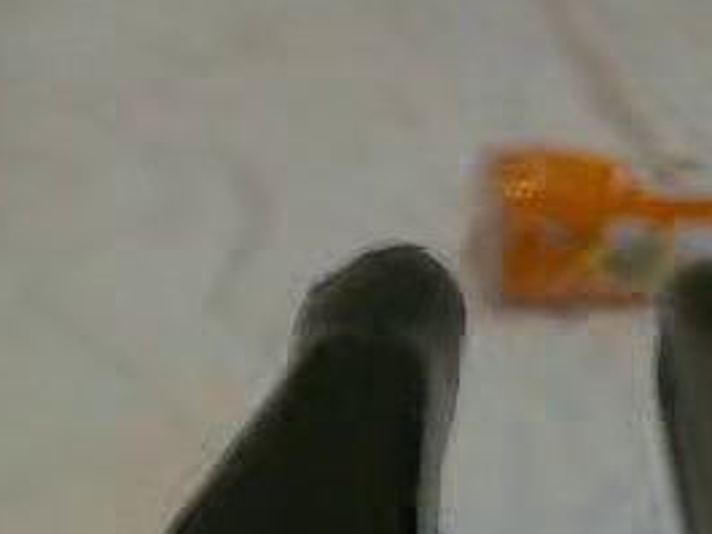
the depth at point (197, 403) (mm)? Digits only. 373
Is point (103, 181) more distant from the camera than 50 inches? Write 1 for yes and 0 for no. 0
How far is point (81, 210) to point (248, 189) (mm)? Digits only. 68
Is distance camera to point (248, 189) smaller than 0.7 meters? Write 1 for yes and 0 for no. 1
